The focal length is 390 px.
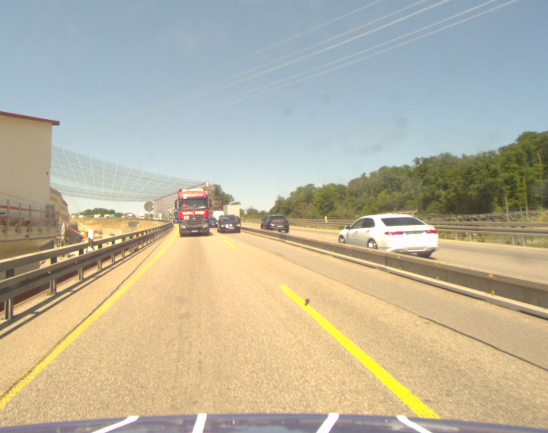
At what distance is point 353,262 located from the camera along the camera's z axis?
492 inches

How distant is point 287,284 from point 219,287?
5.35ft

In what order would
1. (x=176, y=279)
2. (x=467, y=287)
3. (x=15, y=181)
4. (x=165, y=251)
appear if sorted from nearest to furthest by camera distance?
(x=467, y=287) < (x=176, y=279) < (x=165, y=251) < (x=15, y=181)

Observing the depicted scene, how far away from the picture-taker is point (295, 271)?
1148cm

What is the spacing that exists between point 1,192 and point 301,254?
49.7 feet

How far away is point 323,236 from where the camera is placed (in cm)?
2656

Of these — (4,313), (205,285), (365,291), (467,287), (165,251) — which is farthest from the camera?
(165,251)

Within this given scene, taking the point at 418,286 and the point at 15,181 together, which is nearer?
the point at 418,286

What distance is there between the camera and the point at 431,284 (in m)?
8.68

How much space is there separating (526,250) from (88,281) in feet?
50.1

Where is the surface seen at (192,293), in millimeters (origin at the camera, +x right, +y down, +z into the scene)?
(-1838, 1685, 8278)

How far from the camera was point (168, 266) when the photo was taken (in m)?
12.9

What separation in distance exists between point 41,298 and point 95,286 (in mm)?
1869

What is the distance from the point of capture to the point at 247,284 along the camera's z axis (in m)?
9.29

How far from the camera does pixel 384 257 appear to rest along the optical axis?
10655 mm

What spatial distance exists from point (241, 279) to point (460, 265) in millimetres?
6573

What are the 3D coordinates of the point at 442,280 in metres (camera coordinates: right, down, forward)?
(3.11, 1.25, 8.24)

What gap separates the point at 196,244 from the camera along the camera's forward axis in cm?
2233

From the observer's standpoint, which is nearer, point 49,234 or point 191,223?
point 49,234

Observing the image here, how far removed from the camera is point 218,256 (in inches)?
627

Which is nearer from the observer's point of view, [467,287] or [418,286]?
[467,287]

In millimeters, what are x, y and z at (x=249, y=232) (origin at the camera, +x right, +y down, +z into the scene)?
(-2496, 1424, 34374)

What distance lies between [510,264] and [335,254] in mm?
4840
